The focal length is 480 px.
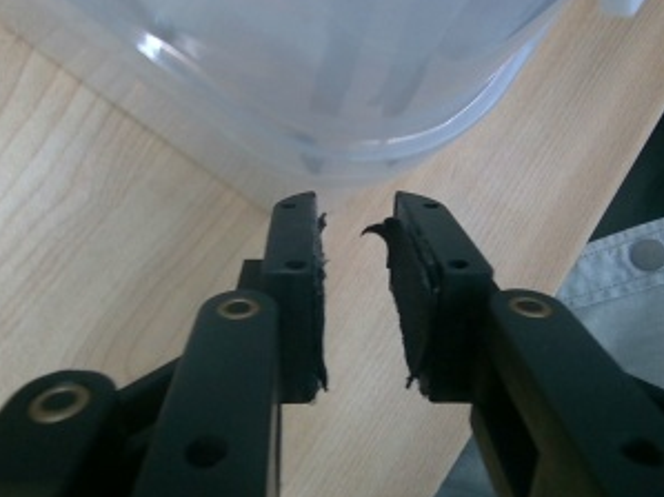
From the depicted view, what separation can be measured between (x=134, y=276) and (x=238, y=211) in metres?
0.048

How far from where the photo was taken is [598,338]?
241 mm

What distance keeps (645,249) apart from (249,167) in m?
0.190

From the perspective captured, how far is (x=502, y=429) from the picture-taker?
0.249 feet

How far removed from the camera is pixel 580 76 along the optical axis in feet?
0.739

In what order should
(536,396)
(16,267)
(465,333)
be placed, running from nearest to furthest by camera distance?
1. (536,396)
2. (465,333)
3. (16,267)

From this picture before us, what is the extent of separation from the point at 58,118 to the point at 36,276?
6.4 cm

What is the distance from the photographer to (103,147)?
0.628 feet

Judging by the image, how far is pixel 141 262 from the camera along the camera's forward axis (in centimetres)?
19.0

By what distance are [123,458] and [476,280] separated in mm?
60

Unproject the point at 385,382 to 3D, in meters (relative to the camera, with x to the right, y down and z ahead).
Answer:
(0.022, 0.055, 0.201)

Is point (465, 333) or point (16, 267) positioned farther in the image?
point (16, 267)

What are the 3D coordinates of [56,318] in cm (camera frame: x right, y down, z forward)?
(-10.7, 2.7, 18.4)

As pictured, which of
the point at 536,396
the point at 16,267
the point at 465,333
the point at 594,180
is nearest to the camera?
the point at 536,396

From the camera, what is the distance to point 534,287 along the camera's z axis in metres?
0.214

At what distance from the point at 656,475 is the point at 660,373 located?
210 mm

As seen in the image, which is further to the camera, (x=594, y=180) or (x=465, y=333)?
(x=594, y=180)

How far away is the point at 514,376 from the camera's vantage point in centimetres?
6.9

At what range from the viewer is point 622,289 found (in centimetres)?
23.6

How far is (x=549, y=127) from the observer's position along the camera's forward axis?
0.726ft

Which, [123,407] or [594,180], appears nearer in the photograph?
[123,407]

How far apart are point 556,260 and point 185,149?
0.550ft

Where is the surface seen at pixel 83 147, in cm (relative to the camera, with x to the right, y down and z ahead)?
(-10.0, -4.1, 19.0)
